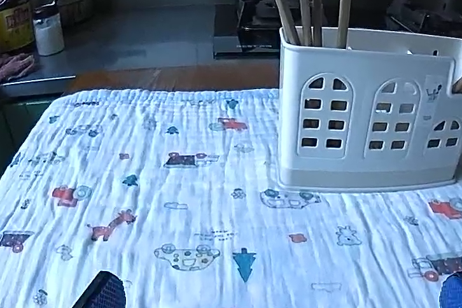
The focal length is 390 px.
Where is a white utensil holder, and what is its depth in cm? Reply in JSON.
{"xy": [372, 114], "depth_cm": 33.8}
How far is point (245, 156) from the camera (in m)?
0.426
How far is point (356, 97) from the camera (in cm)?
32.8
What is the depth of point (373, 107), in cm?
33.4
